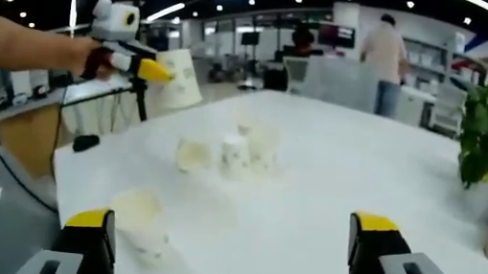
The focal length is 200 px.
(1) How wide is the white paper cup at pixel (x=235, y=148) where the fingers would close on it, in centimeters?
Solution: 5.5 cm
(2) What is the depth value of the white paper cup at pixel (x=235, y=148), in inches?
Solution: 15.1 in
